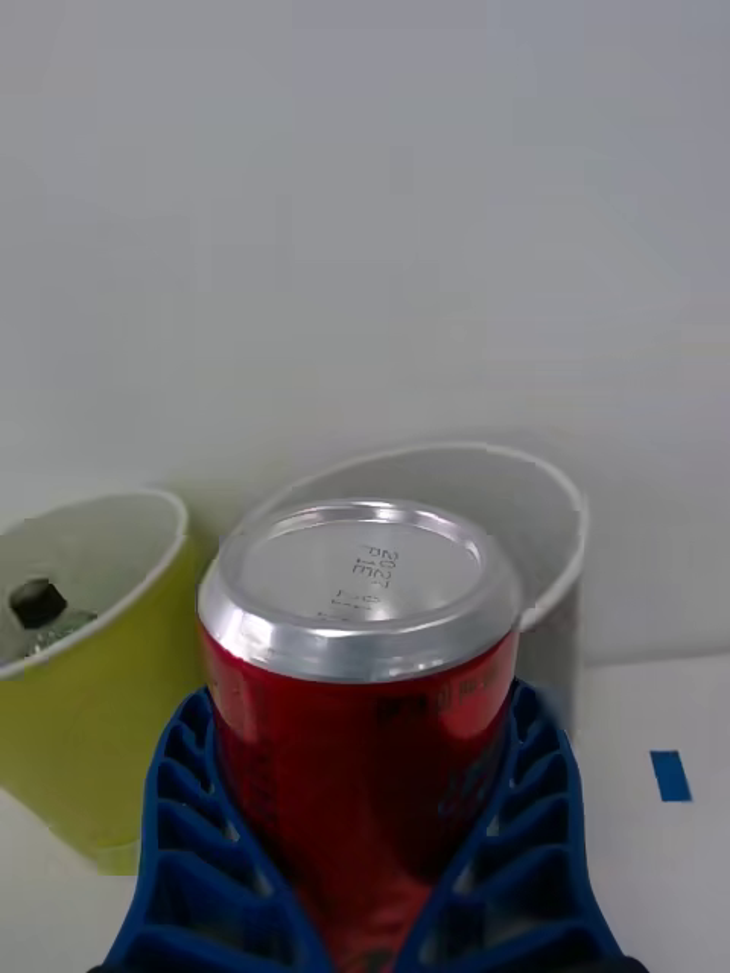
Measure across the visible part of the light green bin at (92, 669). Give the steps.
Real span ≈ 28.5 cm
Opposite edges: (102, 497), (102, 873)
Apparent span = 873 − 497 = 376 px
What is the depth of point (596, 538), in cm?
44.3
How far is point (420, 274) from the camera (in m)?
0.360
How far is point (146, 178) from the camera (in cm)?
36.2
